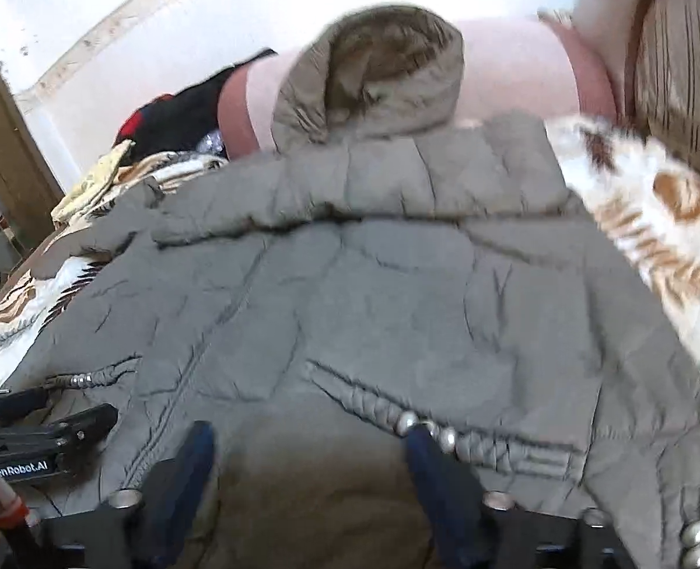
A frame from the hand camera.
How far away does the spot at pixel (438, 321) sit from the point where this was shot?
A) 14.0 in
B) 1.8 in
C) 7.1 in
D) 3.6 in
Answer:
C) 7.1 in
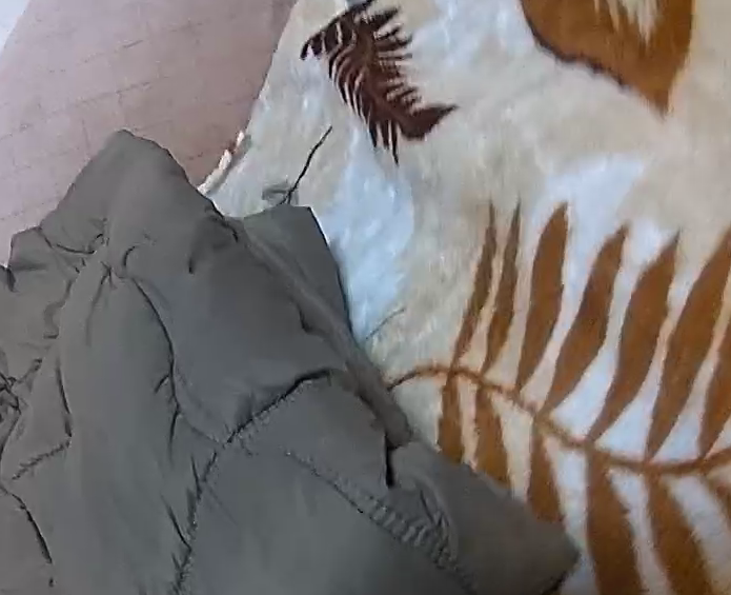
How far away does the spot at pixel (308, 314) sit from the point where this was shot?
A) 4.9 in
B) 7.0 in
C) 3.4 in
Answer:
B) 7.0 in
